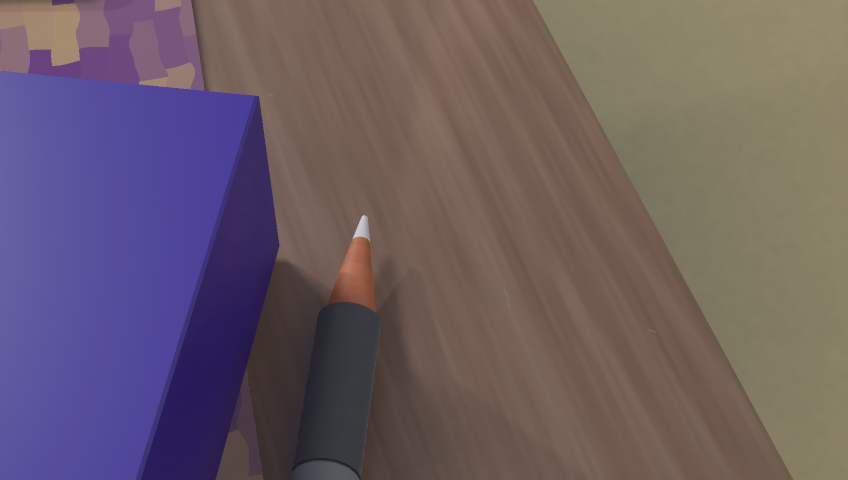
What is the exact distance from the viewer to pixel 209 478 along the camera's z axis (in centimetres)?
37.7

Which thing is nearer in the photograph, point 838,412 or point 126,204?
point 126,204

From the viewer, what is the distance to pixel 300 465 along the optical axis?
373 millimetres

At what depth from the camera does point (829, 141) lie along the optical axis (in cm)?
174.1

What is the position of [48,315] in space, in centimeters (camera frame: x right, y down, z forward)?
(-8.2, 1.7, 34.3)

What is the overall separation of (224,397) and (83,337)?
54 millimetres

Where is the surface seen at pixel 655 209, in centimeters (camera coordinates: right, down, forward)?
(24.8, -3.3, 168.1)

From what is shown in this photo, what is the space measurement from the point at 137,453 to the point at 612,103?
4.928ft

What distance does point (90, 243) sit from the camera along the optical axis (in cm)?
35.6

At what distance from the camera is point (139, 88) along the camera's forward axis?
38.8 cm

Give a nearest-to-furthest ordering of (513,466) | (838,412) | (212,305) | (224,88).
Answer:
(212,305) < (513,466) < (224,88) < (838,412)

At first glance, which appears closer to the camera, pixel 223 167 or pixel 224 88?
pixel 223 167

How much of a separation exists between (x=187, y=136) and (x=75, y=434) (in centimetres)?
8.6

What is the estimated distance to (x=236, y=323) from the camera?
38.9 cm

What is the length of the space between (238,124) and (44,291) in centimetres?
6.4

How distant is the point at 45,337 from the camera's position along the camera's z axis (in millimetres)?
339

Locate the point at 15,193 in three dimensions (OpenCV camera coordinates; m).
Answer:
(-0.095, -0.011, 0.366)

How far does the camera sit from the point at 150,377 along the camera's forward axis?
33.2cm

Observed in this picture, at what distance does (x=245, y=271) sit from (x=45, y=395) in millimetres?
76

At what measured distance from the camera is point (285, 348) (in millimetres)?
413

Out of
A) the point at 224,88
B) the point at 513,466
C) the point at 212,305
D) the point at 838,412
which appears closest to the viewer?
the point at 212,305

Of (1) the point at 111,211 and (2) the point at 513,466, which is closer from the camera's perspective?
(1) the point at 111,211

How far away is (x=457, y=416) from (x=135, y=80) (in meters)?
0.154
